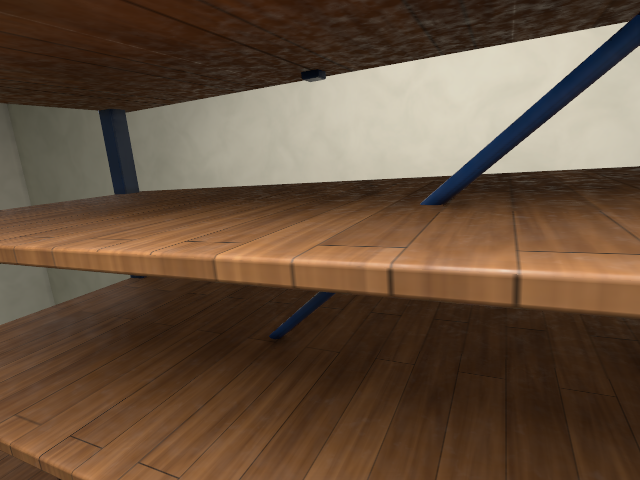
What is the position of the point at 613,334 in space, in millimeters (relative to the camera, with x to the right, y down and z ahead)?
(922, 297, 1201)

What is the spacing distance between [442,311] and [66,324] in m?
1.576

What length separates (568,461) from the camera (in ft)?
2.444

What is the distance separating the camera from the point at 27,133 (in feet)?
15.922

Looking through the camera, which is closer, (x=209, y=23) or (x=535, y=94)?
(x=209, y=23)

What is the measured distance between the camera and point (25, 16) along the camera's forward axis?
2.689 feet

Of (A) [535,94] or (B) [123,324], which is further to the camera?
(A) [535,94]

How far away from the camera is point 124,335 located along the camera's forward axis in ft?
4.884

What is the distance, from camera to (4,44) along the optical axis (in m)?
0.976

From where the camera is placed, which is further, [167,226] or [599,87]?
[599,87]

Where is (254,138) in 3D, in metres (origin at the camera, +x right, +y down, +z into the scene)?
(-0.591, -0.916, 3.450)

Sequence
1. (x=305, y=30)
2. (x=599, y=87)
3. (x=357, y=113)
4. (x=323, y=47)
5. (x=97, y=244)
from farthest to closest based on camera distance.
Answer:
1. (x=357, y=113)
2. (x=599, y=87)
3. (x=323, y=47)
4. (x=305, y=30)
5. (x=97, y=244)

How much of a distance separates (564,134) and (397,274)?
8.665 feet

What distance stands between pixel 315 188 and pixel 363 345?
0.606 m

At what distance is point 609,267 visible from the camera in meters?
0.341

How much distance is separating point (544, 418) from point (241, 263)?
0.806m

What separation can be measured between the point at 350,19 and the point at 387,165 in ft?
6.705

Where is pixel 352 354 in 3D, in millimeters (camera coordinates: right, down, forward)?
(103, 362, 1209)

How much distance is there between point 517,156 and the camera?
8.534 ft

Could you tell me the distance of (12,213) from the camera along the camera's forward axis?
1.455 meters

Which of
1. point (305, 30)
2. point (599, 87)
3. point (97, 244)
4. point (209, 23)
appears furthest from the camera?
point (599, 87)

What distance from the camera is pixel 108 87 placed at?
1554 mm

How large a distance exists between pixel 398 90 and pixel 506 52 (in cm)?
72.9
